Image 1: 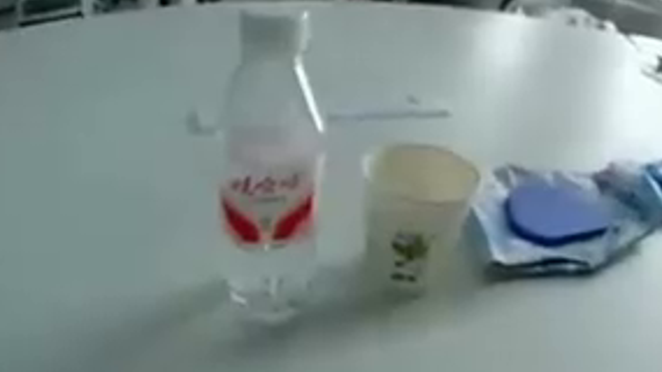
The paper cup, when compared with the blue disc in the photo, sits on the left.
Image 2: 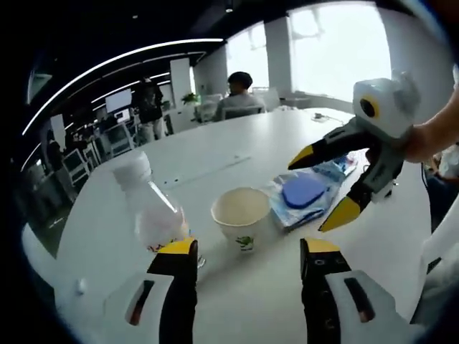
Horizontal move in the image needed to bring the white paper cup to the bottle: left.
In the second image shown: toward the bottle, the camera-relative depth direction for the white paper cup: closer
